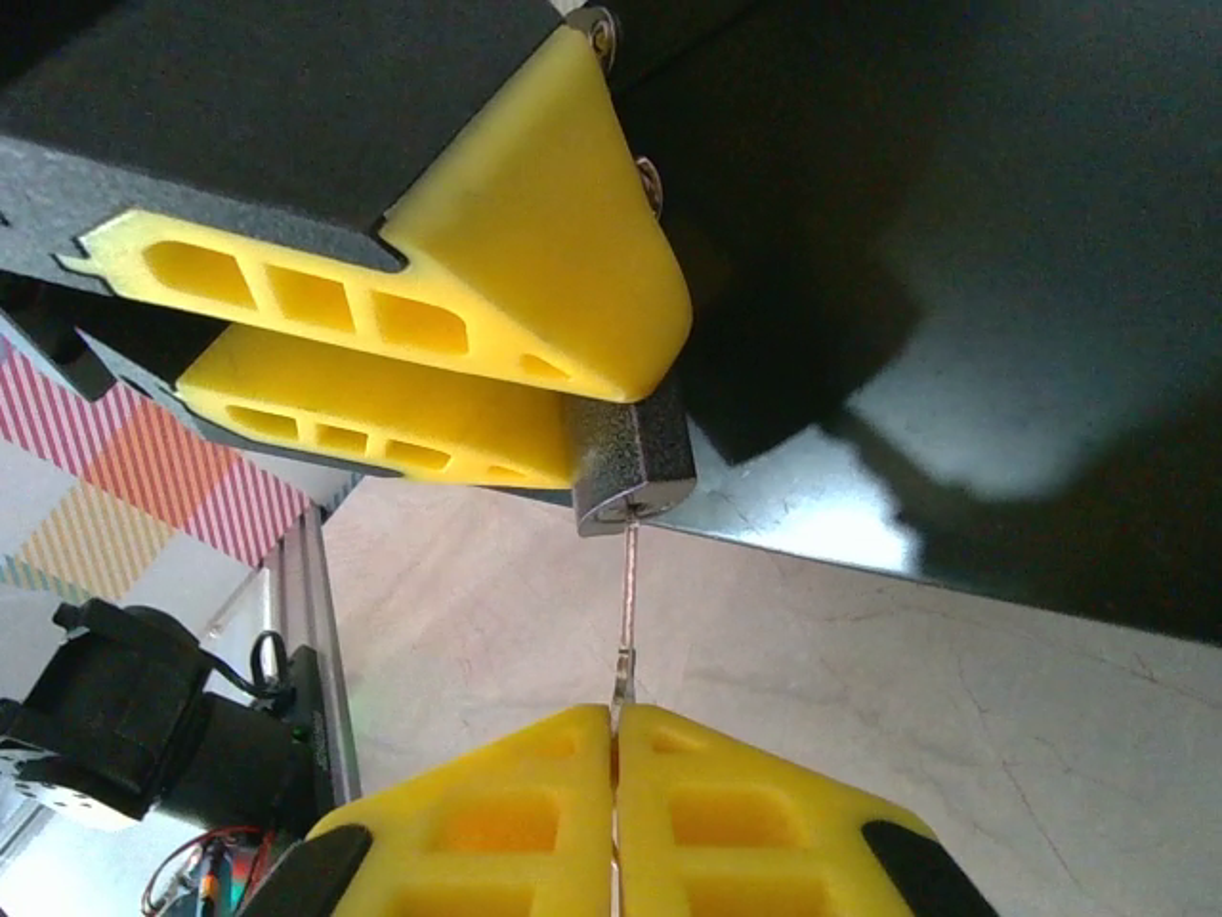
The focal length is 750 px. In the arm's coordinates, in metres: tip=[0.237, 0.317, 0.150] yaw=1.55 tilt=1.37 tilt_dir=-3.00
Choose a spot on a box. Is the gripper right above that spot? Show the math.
Box: pixel (955, 191)
Where the gripper would land: below the picture
Offset right in the picture ≈ 0.064 m
Offset up in the picture ≈ 0.026 m
Picture right, in the arm's axes = (cos(yaw), sin(yaw)) = (cos(1.55), sin(1.55)) = (0.021, 1.000)
Picture up, in the arm's axes = (-sin(yaw), cos(yaw)) = (-1.000, 0.021)
Move = offset right * picture right + offset up * picture up = 0.064 * (0.021, 1.000) + 0.026 * (-1.000, 0.021) = (-0.025, 0.065) m
Goal = tip + move = (0.237, 0.317) + (-0.025, 0.065) = (0.212, 0.382) m
Distance to move = sqrt((-0.025)^2 + 0.065^2) = 0.070 m
Lined up (within 0.02 m)? 0.070 >= 0.02, so no
